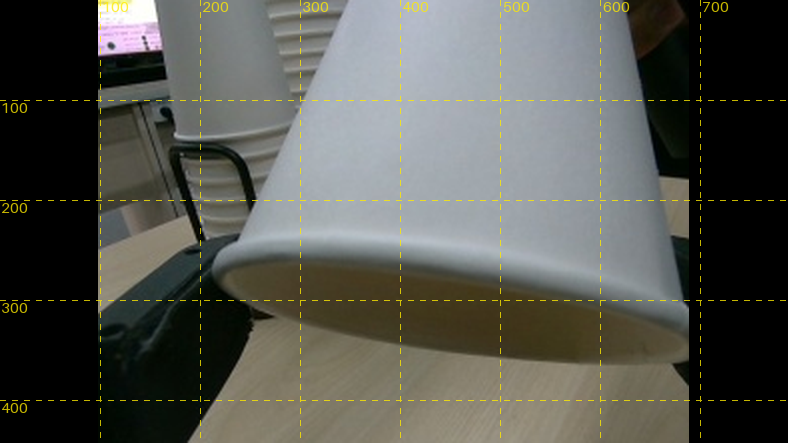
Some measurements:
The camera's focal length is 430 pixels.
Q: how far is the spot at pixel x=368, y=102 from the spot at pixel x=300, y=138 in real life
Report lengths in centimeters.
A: 1.6
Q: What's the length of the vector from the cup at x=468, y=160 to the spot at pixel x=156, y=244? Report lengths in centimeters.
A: 48.7
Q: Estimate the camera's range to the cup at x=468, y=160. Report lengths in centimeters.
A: 6.6
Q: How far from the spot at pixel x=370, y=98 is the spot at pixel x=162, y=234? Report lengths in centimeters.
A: 49.5
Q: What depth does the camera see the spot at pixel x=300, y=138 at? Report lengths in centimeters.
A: 8.4
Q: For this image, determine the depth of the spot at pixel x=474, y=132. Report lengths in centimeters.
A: 6.9
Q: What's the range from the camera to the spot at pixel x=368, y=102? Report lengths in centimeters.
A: 7.7
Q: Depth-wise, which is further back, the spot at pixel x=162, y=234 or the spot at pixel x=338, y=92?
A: spot at pixel x=162, y=234
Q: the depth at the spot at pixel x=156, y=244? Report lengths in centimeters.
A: 47.4
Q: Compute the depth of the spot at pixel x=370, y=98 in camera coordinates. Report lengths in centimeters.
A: 7.7
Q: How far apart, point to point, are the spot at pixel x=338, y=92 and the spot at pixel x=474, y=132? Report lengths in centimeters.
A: 2.9
